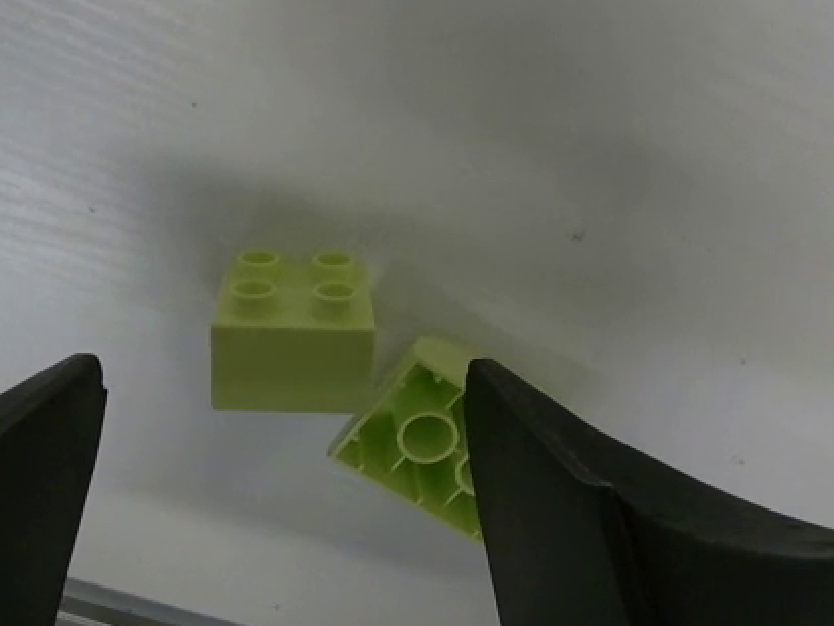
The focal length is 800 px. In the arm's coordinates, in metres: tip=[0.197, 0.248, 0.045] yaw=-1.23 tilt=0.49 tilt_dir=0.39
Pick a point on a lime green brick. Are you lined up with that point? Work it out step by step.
Lime green brick: pixel (296, 319)
Going straight down, the gripper lands at: (281, 366)
Error right in the image ≈ 0.003 m
Error up in the image ≈ 0.008 m
Image right, in the arm's axes = (cos(yaw), sin(yaw)) = (cos(-1.23), sin(-1.23)) = (0.334, -0.942)
Image up, in the arm's axes = (-sin(yaw), cos(yaw)) = (0.942, 0.334)
Move = error right × image right + error up × image up = 0.003 × (0.334, -0.942) + 0.008 × (0.942, 0.334) = (0.009, 0.000) m
Target = tip + move = (0.197, 0.248) + (0.009, 0.000) = (0.206, 0.248) m
Length of the move = √(0.009² + 0.000²) = 0.009 m
Lined up (within 0.02 m)? 0.009 < 0.02, so yes
